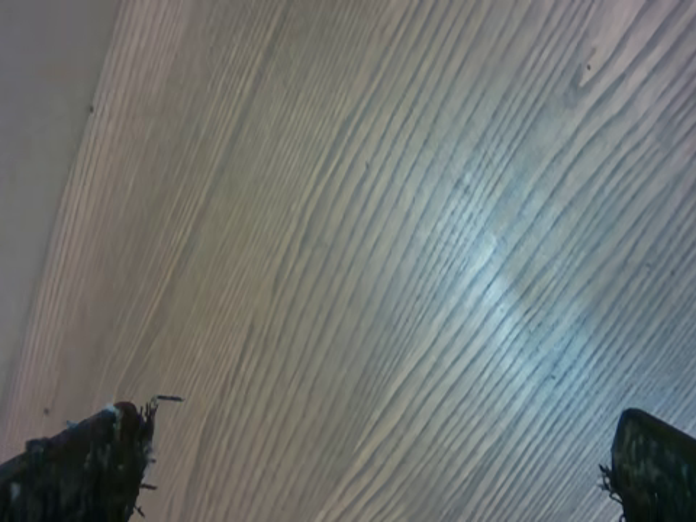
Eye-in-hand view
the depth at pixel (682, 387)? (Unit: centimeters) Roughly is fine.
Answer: 23cm.
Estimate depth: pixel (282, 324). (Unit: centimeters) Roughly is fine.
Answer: 36cm.
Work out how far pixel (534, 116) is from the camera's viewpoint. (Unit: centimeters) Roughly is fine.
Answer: 26cm.
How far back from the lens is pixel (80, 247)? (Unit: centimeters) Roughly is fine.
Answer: 47cm.
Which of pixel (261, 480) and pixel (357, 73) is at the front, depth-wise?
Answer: Pixel (357, 73).
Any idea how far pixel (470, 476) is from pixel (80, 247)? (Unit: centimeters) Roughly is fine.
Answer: 41cm.
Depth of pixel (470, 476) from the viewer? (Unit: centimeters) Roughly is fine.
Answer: 29cm.
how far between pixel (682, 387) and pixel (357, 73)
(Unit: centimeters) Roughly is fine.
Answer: 27cm.
